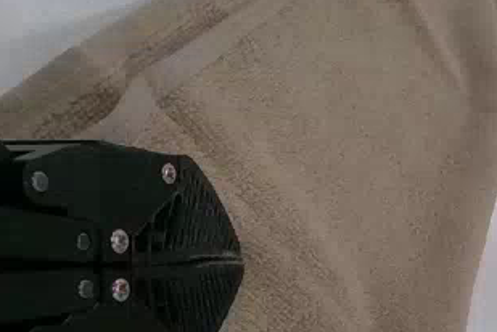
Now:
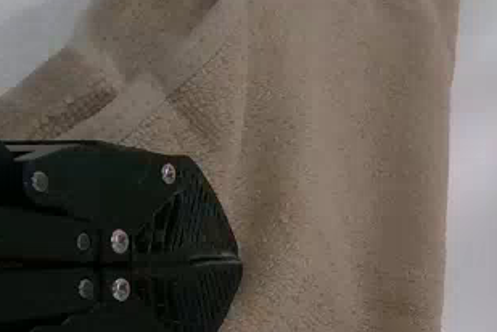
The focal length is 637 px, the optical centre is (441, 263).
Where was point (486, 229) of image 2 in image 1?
out of view
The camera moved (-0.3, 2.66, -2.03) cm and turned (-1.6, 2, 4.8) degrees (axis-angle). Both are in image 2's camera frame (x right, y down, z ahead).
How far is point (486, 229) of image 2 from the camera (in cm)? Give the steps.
In image 1: out of view, so can't triangulate
Depth by eye ~ 37.6 cm
